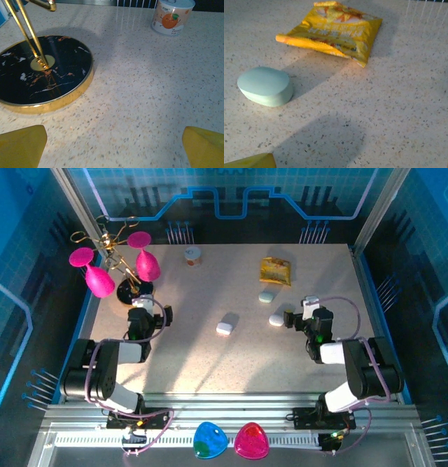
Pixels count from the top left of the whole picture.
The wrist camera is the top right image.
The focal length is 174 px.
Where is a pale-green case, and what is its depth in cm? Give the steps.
Location: (265, 86)
Opposite edges: (238, 78), (293, 93)
Span in pixels = √((293 - 238)² + (93 - 78)²) = 57 px
Real span ≈ 6.2 cm
Depth = focal length · real span / span in pixels = 174 · 6.2 / 57 = 18.9 cm
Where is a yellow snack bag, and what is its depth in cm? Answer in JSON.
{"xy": [333, 30], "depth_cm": 27.7}
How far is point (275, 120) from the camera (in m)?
0.186
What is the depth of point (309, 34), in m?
0.264
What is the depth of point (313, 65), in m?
0.244
